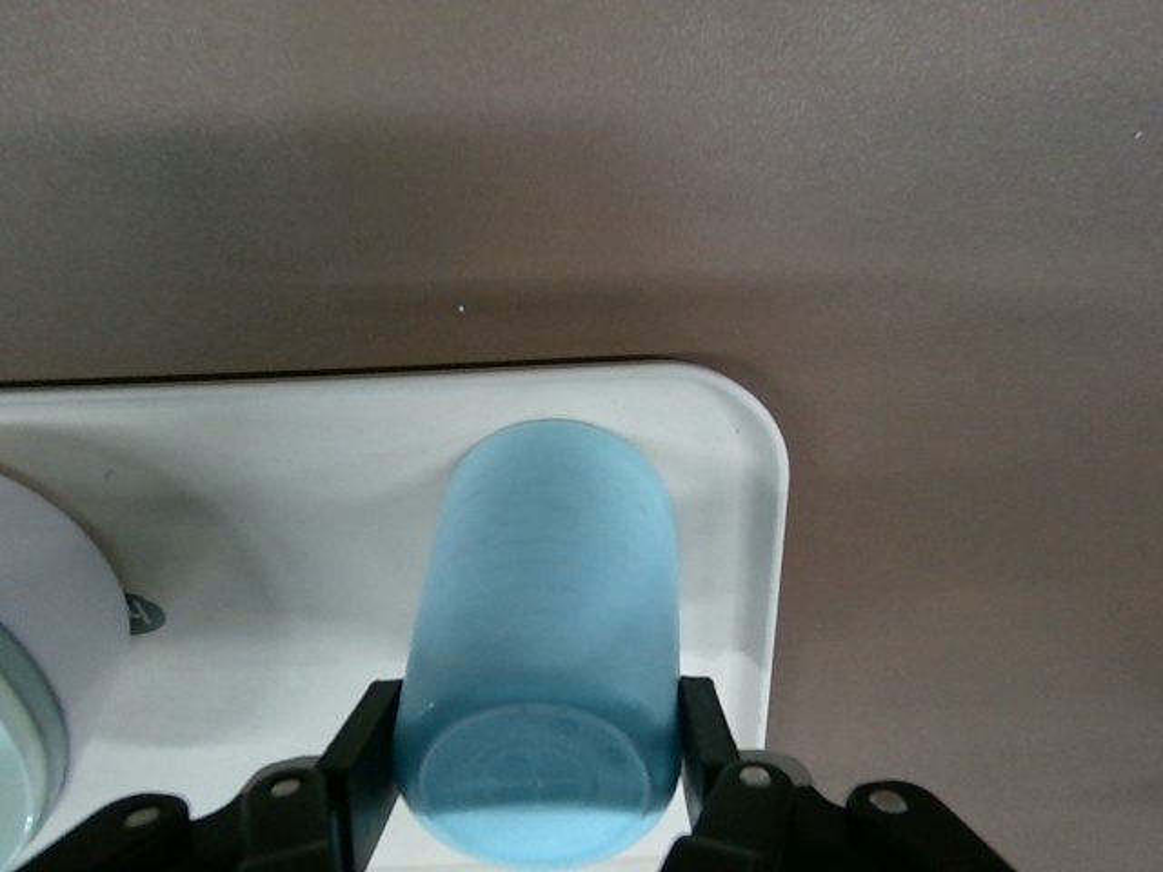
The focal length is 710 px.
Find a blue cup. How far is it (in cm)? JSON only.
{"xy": [542, 638], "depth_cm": 13.1}
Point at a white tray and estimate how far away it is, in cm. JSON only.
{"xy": [273, 489], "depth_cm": 20.0}
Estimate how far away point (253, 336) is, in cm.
18.3
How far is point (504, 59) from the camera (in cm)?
15.6
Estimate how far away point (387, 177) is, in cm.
16.6
